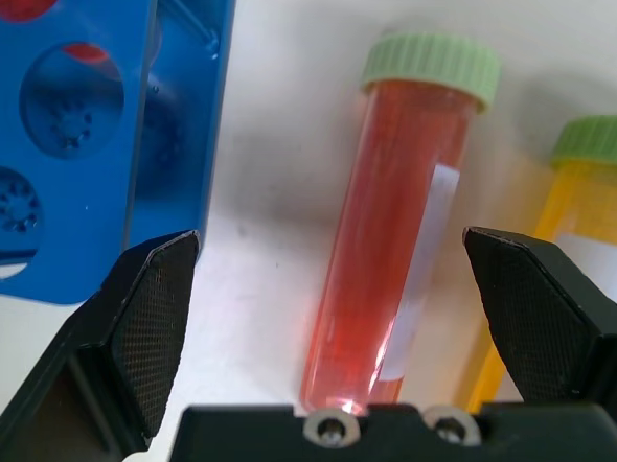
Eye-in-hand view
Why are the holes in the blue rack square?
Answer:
They aren't square; the holes in the blue rack are round.
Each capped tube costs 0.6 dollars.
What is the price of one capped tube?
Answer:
One capped tube costs 0.6 dollars.
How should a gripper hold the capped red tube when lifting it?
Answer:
Gently, around its middle
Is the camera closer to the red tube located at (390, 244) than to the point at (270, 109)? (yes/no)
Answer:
yes
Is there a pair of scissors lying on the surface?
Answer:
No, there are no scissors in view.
